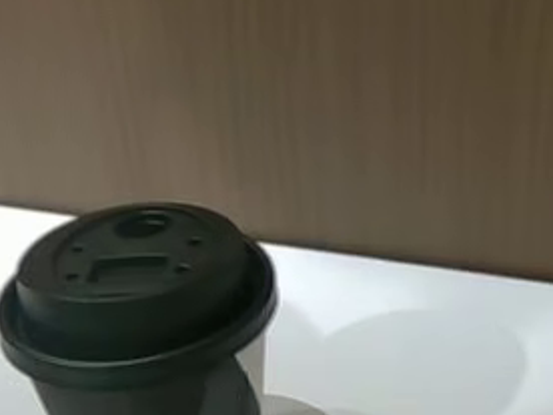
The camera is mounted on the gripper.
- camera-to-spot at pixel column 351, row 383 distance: 363 mm
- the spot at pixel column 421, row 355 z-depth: 376 mm
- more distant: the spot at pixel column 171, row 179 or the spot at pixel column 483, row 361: The spot at pixel column 171, row 179
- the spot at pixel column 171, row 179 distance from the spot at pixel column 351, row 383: 185 mm
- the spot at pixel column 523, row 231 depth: 413 mm
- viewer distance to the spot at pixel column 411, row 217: 436 mm
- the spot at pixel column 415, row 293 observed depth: 424 mm
